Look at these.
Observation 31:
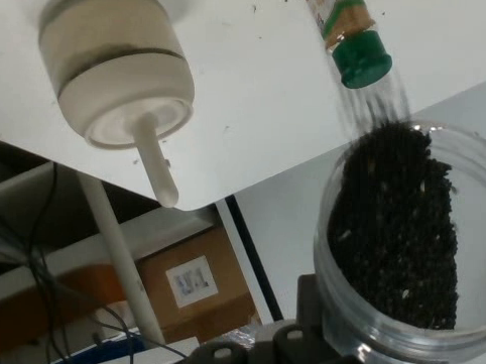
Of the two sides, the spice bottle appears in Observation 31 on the right.
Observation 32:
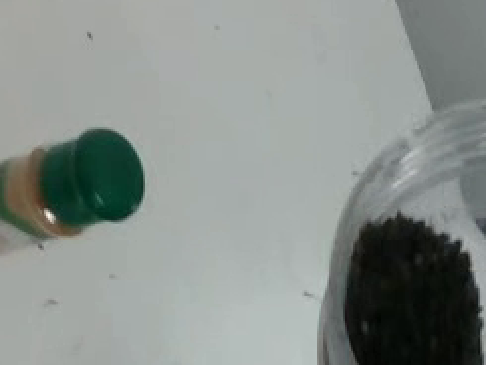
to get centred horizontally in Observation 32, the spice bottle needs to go right.
